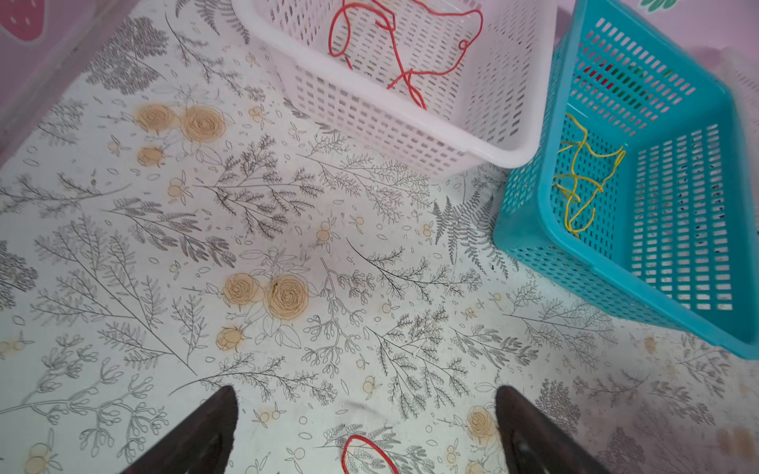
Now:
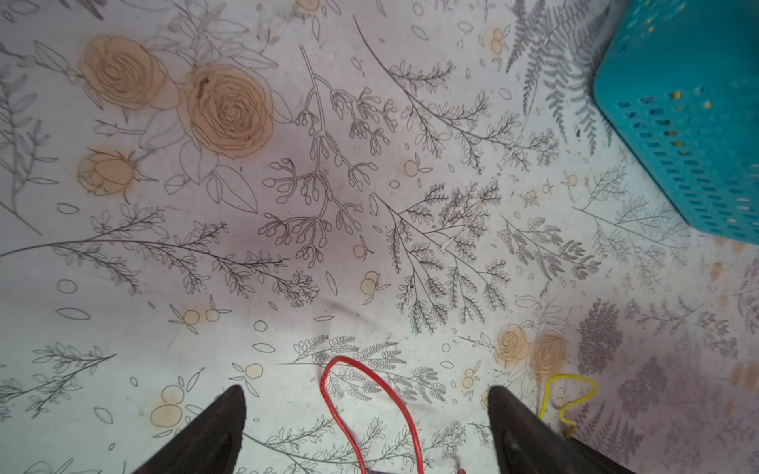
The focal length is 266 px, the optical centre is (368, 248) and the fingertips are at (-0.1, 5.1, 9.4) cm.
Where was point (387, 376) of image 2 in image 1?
[388, 454]
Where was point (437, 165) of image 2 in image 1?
[402, 303]
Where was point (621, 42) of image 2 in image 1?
[505, 212]
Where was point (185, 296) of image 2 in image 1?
[262, 403]
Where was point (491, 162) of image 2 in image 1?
[437, 296]
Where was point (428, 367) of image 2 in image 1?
[417, 445]
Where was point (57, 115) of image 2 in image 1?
[211, 313]
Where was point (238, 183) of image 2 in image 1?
[291, 333]
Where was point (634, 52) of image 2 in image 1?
[515, 217]
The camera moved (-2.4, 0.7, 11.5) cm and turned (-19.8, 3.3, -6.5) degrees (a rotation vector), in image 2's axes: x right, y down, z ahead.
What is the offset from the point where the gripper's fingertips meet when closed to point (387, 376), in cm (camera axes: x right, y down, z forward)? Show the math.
Match in image 1: (388, 454)
Lens distortion: small, but non-square pixels can throw off triangulation
Estimated depth ≈ 16.4 cm
Right of the camera ≈ 1.2 cm
Down from the camera ≈ 7.4 cm
From the fingertips = (right, down, depth) - fingertips = (1.2, 7.4, 16.4) - (-0.1, 5.1, 9.4) = (1.3, 2.3, 7.0) cm
Is that point where the fingertips would close? no
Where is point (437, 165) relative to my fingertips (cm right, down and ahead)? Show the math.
Match in image 1: (402, 303)
Lens distortion: small
With the camera's turn undone = (402, 303) rotated by (19.8, -3.3, 6.5) degrees = (385, 213)
Shift in x = 385 - 437 = -52 px
Pixels from centre = 385 - 368 = 17 px
Depth = (focal length * move right - pixels from centre * move ahead) / shift = (266 * (-2.4) - 17 * 11.5) / (-52) = (-638.4 - 195.5) / (-52) = -833.9 / (-52) = 16.0 cm
Right of the camera ≈ 4.1 cm
Down from the camera ≈ -4.7 cm
From the fingertips = (right, down, depth) - fingertips = (4.1, -4.7, 16.0) - (-0.1, 5.1, 9.4) = (4.2, -9.8, 6.6) cm
Is that point where the fingertips would close? no
